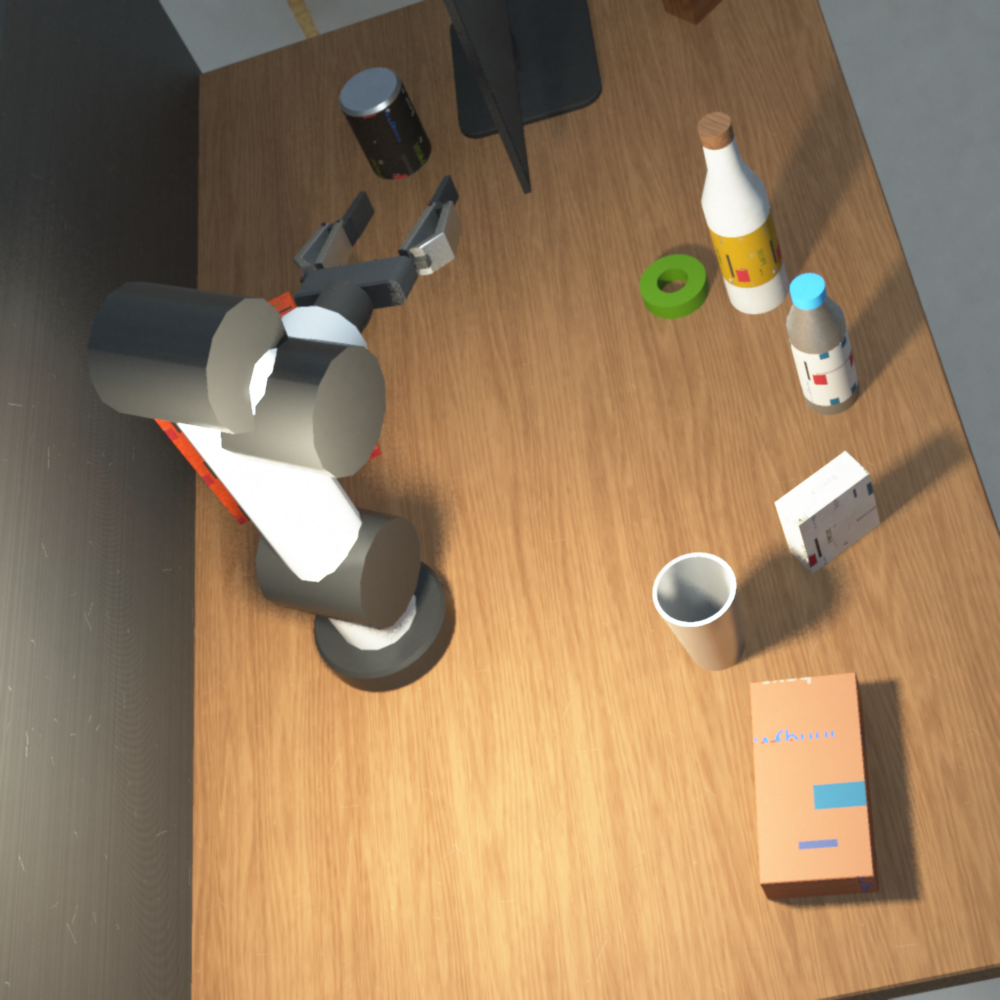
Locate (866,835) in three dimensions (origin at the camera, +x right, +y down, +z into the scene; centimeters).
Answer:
(28.2, 25.8, 126.0)

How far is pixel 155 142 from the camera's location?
1871 mm

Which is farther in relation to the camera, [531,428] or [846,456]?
[531,428]

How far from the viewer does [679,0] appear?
6.087 ft

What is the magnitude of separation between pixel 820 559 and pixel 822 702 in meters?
0.15

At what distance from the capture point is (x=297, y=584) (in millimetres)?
1406

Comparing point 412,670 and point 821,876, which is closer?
point 821,876

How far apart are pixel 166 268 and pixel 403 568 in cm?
55.9

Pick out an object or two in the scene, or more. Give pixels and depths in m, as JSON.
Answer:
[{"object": "box", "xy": [812, 788], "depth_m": 1.294}, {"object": "can", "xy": [385, 123], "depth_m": 1.804}]

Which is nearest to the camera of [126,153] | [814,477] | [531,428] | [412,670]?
[814,477]

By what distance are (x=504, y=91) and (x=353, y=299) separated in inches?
18.25

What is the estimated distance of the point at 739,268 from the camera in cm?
156.2

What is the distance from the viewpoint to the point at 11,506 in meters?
1.31

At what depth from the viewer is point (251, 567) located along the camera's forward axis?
1.64m

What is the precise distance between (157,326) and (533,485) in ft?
1.69

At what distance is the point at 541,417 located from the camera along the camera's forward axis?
64.04 inches

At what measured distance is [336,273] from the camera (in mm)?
1344

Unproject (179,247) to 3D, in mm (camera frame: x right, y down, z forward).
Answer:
(-364, -287, 1858)
